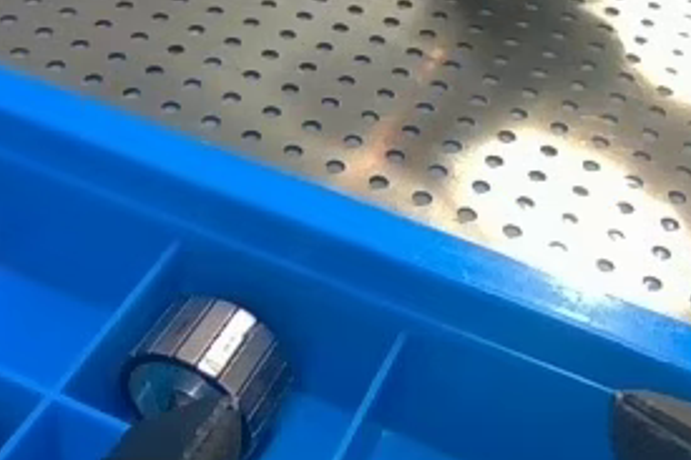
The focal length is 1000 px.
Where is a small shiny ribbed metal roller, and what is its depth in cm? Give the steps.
Position in the image: (207, 345)
Endpoints: (144, 340), (279, 400)
Size in the image = sqrt((279 - 144)**2 + (400 - 340)**2) = 148 px
True size ~ 3.4 cm
Distance from the camera = focal length * true size / size in the image = 1000 * 3.4 / 148 = 23.0 cm
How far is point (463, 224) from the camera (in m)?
0.308
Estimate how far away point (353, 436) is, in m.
0.208
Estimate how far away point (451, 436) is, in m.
0.234
